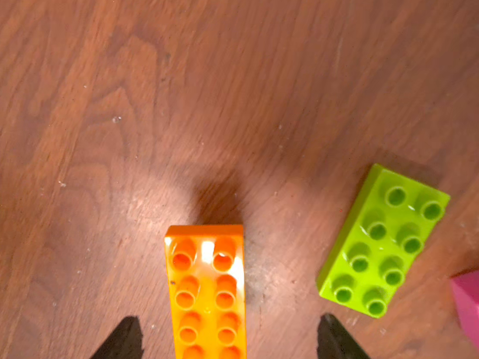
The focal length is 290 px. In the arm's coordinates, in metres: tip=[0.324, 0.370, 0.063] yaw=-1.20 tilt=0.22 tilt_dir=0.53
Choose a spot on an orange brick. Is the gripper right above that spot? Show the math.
Orange brick: at (207, 300)
Spot straight below the gripper: (237, 292)
Gap right in the picture ≈ -0.012 m
Gap up in the picture ≈ -0.005 m
Picture right, in the arm's axes = (cos(yaw), sin(yaw)) = (cos(-1.20), sin(-1.20)) = (0.362, -0.932)
Picture up, in the arm's axes = (-sin(yaw), cos(yaw)) = (0.932, 0.362)
Move = gap right × picture right + gap up × picture up = -0.012 × (0.362, -0.932) + (-0.005) × (0.932, 0.362) = (-0.009, 0.009) m
New position = tip + move = (0.324, 0.370) + (-0.009, 0.009) = (0.315, 0.379) m
Length of the move = √((-0.009)² + 0.009²) = 0.013 m
Lined up (within 0.02 m)? 0.013 < 0.02, so yes
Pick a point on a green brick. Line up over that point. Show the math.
Green brick: at (383, 241)
Spot straight below the gripper: (237, 292)
Gap right in the picture ≈ 0.065 m
Gap up in the picture ≈ 0.012 m
Picture right, in the arm's axes = (cos(yaw), sin(yaw)) = (cos(-1.20), sin(-1.20)) = (0.362, -0.932)
Picture up, in the arm's axes = (-sin(yaw), cos(yaw)) = (0.932, 0.362)
Move = gap right × picture right + gap up × picture up = 0.065 × (0.362, -0.932) + 0.012 × (0.932, 0.362) = (0.035, -0.056) m
New position = tip + move = (0.324, 0.370) + (0.035, -0.056) = (0.359, 0.314) m
Length of the move = √(0.035² + (-0.056)²) = 0.066 m
Lined up already (within 0.02 m)? 0.066 ≥ 0.02, so no
